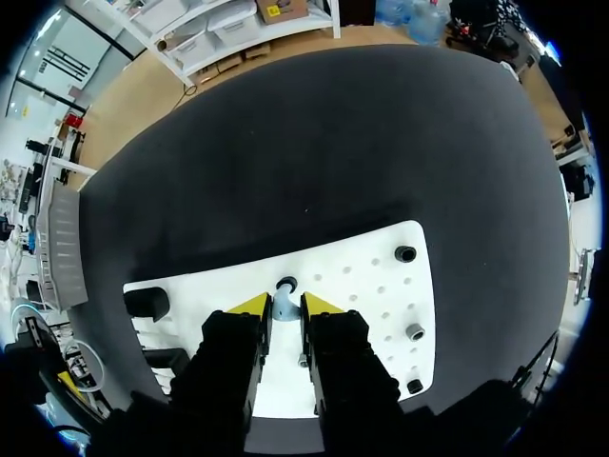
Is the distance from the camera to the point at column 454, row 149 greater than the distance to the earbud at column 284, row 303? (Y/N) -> Y
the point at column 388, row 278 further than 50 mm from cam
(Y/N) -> Y
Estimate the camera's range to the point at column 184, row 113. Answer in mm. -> That's 176 mm.
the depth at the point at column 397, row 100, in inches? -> I'd estimate 5 in.
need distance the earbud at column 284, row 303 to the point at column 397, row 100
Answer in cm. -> ~18 cm
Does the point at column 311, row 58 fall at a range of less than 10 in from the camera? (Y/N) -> Y
